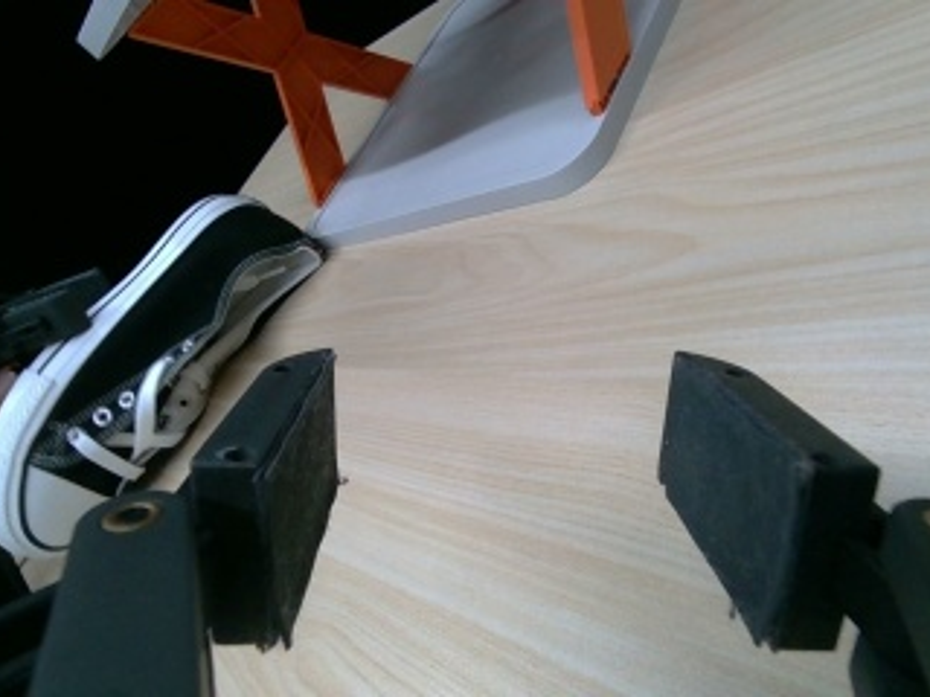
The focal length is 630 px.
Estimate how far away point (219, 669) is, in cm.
23.8
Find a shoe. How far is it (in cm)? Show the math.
Location: (106, 399)
Endpoints: (90, 323), (189, 426)
Apparent size = √((189 - 90)² + (426 - 323)²) = 143 px
True size ≈ 8.2 cm
Distance from the camera = focal length × true size / apparent size = 630 × 8.2 / 143 = 36.1 cm
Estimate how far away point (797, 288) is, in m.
0.17
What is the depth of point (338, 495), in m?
0.25
